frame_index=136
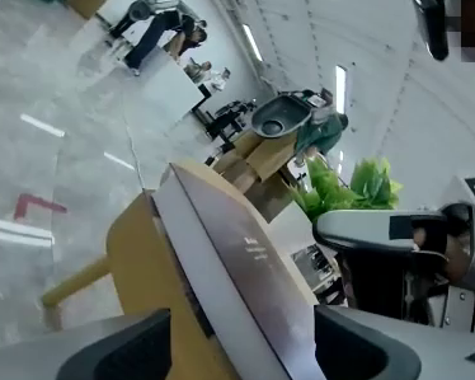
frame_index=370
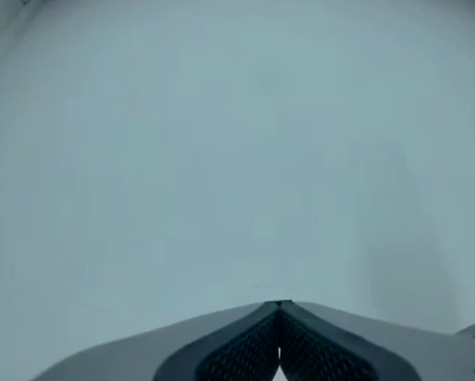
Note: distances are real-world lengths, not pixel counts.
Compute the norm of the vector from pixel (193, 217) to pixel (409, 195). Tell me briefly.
roughly 0.59 m

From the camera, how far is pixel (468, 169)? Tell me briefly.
The depth is 0.50 m.

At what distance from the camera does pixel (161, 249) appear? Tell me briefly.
That's 0.55 m.

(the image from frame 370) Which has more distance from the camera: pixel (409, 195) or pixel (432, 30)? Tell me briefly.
It's pixel (432, 30).

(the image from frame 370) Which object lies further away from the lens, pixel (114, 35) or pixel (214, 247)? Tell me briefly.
That's pixel (114, 35).

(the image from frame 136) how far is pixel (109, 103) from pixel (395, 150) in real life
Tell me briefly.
approx 4.15 m

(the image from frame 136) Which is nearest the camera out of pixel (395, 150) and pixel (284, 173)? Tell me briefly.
Pretty sure it's pixel (284, 173).

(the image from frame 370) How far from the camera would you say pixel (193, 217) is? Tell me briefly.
Maybe 0.56 m.

